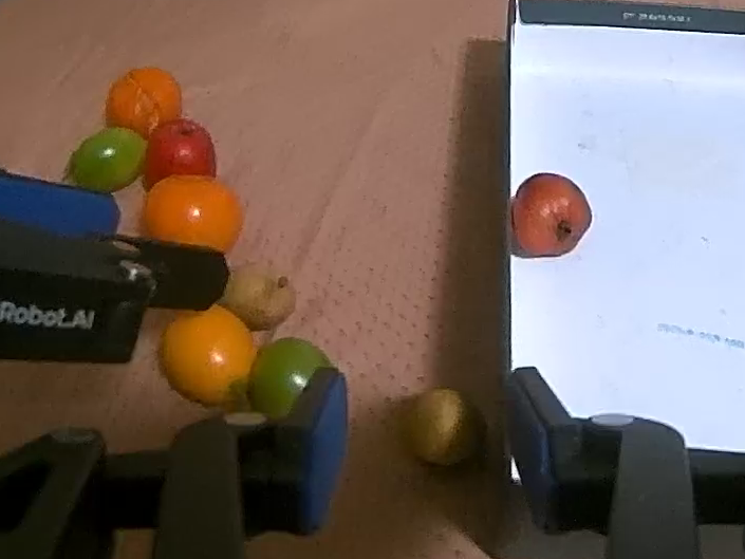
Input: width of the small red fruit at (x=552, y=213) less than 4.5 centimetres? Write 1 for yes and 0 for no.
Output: 1
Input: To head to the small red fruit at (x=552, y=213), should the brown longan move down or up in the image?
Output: Up
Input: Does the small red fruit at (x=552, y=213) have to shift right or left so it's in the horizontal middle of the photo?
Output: Left
